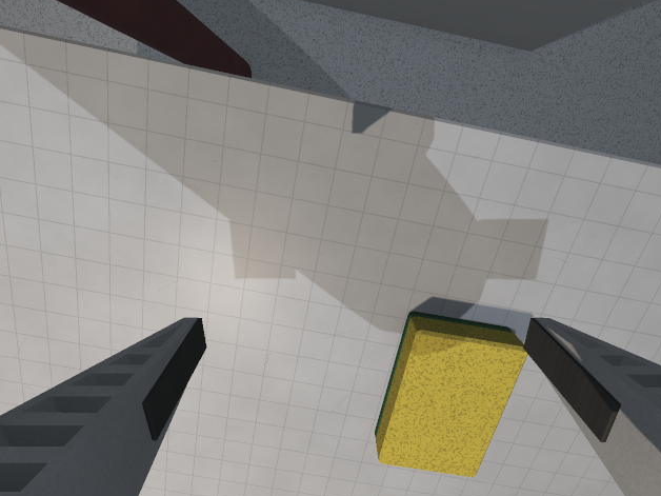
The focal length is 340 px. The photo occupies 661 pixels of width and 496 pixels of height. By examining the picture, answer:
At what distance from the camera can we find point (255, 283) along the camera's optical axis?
22.7 cm

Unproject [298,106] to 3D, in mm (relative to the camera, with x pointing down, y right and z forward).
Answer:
(-81, -19, 192)

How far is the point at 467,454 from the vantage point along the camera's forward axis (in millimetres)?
236

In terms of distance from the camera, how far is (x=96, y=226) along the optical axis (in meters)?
0.22

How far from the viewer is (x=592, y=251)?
21.7 cm

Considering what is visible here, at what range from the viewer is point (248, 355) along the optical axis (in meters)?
0.24

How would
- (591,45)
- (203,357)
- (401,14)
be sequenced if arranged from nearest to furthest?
1. (203,357)
2. (401,14)
3. (591,45)

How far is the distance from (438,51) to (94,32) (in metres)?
1.03

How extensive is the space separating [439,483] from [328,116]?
0.991 feet

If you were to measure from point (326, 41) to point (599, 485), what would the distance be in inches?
43.91

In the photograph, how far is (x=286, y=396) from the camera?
0.26 m

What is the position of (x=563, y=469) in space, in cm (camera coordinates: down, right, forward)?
(18.1, 19.0, 27.4)

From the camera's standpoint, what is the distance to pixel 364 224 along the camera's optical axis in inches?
8.39

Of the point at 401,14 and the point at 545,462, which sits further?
the point at 401,14

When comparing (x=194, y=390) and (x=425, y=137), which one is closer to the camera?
(x=425, y=137)

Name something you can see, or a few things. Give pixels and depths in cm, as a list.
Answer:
- sponge (446, 393): 22.0 cm

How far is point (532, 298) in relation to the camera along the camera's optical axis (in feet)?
0.75

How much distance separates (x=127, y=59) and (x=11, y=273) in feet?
0.54
